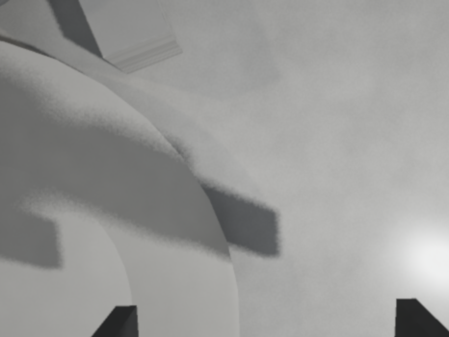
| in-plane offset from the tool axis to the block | 2.1 inches to the left, 4.4 inches up |
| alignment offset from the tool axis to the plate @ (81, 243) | 3.4 inches to the left, 0.6 inches up |
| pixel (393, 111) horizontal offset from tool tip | 2.5 inches to the right |
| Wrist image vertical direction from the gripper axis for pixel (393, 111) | Up |
